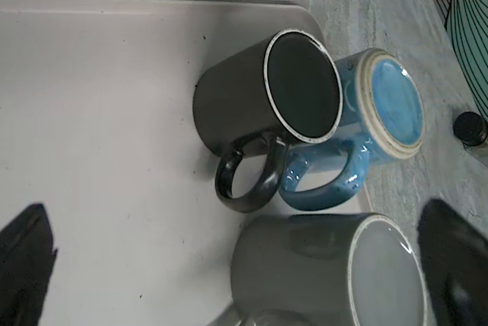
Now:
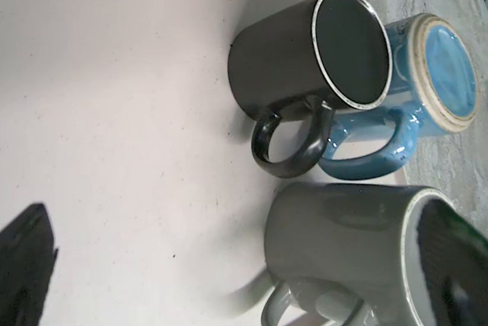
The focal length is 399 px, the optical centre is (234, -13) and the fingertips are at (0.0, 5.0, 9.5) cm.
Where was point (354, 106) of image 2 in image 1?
[305, 140]
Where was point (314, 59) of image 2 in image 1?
[267, 98]
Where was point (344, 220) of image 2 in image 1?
[303, 251]
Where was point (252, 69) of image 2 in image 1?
[214, 109]
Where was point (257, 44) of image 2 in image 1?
[217, 85]
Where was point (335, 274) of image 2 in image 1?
[296, 305]
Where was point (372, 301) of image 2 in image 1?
out of view
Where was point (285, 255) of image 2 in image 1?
[251, 288]
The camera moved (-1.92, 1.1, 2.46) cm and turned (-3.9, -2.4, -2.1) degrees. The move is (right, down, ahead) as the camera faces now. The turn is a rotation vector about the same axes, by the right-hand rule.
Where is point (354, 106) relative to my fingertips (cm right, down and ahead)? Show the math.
In image 1: (305, 140)
Lens distortion: small
With the camera's turn undone = (305, 140) rotated by (3.9, 2.4, 2.1) degrees = (315, 113)
Shift in x = 315 - 354 = -39 px
Pixels from centre = 315 - 234 = 81 px
Depth = (focal length * move right - pixels from centre * move ahead) / shift = (399 * (-1.92) - 81 * 2.46) / (-39) = (-766.08 - 199.26) / (-39) = -965.34 / (-39) = 24.8 cm
Right of the camera: about 7.4 cm
Down from the camera: about 6.9 cm
Offset = (right, down, depth) - fingertips = (7.4, 6.9, 24.8) - (0.0, 5.0, 9.5) = (7.4, 1.9, 15.3) cm
If I closed now, would that point be between the fingertips? no
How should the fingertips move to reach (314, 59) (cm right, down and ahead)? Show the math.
In image 1: (267, 98)
Lens distortion: small
With the camera's turn undone = (267, 98) rotated by (3.9, 2.4, 2.1) degrees = (280, 71)
Shift in x = 280 - 314 = -34 px
Pixels from centre = 280 - 234 = 46 px
Depth = (focal length * move right - pixels from centre * move ahead) / shift = (399 * (-1.92) - 46 * 2.46) / (-34) = (-766.08 - 113.16) / (-34) = -879.24 / (-34) = 25.9 cm
Right of the camera: about 5.2 cm
Down from the camera: about 4.4 cm
Offset = (right, down, depth) - fingertips = (5.2, 4.4, 25.9) - (0.0, 5.0, 9.5) = (5.2, -0.6, 16.4) cm
If I closed now, would that point be between the fingertips? no
